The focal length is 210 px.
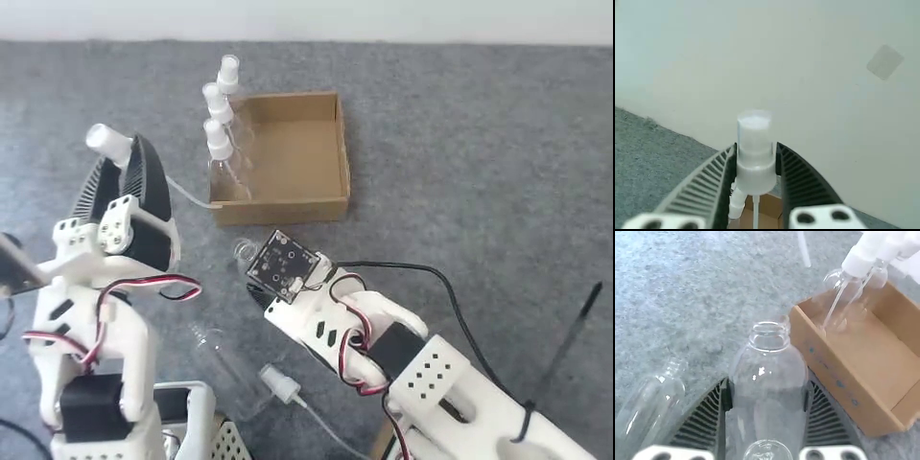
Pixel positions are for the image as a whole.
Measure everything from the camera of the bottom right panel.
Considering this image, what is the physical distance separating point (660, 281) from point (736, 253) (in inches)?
5.33

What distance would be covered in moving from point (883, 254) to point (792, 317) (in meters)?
0.112

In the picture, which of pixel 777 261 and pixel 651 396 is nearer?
pixel 651 396

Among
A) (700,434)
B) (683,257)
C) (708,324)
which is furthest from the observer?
(683,257)

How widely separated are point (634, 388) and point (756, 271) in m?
0.242

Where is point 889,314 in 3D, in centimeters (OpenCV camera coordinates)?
(17.7, -4.7, 32.5)

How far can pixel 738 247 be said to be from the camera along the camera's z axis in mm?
380

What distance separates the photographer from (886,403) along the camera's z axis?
0.906ft

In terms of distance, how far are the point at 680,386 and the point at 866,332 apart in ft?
0.889

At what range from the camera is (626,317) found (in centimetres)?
26.0

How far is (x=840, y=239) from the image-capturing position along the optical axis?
0.472 metres

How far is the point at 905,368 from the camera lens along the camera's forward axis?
0.309m

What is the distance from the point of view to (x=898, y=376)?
0.989 ft

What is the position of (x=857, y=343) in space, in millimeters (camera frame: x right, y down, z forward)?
(126, -4, 318)

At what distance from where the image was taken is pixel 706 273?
0.327 meters

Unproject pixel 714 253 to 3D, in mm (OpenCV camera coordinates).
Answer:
(-94, -152, 356)

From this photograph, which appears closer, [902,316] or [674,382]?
[674,382]

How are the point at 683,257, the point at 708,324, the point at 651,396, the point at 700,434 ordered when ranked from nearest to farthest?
1. the point at 700,434
2. the point at 651,396
3. the point at 708,324
4. the point at 683,257

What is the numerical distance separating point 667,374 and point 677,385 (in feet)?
0.057

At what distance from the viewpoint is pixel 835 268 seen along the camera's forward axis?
408 mm

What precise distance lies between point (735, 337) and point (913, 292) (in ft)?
1.216

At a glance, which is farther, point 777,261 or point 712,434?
point 777,261

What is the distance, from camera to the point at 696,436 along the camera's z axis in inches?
3.27
